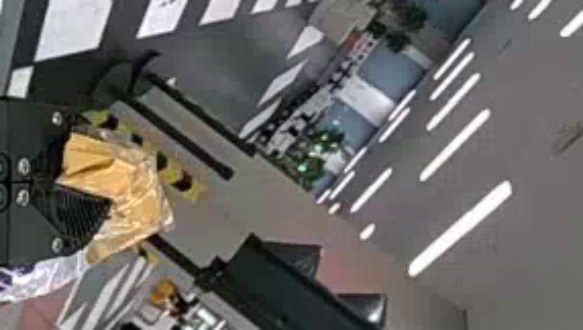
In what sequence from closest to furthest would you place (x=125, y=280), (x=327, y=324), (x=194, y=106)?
1. (x=327, y=324)
2. (x=194, y=106)
3. (x=125, y=280)

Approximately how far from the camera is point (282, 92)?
8613mm

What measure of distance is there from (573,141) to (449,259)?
4.315 ft

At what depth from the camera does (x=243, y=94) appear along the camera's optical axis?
18.996ft

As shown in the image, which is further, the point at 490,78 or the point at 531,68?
the point at 490,78

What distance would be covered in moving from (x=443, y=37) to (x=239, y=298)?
42.808 feet

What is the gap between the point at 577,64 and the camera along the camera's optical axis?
4552mm

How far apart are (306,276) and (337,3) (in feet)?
18.504

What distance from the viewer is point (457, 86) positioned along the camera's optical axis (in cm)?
883.9

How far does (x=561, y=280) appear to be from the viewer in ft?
8.460

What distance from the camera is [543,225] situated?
3.105 meters

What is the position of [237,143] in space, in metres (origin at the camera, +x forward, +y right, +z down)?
(2.776, -0.346, -0.133)

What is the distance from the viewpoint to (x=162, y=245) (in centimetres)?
168.7

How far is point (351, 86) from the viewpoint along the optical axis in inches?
567.81

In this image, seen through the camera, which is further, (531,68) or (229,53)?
(531,68)

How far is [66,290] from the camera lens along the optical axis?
4.386 m

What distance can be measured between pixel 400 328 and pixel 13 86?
2.374 m

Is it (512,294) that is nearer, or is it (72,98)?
(72,98)

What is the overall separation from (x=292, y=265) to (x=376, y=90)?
13.072 metres

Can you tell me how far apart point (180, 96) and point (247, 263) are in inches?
56.79

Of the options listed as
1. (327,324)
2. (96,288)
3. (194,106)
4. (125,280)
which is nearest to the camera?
(327,324)

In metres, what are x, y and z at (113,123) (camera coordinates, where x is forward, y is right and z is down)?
(2.540, -1.059, -0.248)

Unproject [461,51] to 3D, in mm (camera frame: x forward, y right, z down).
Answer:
(11613, 4217, -2826)
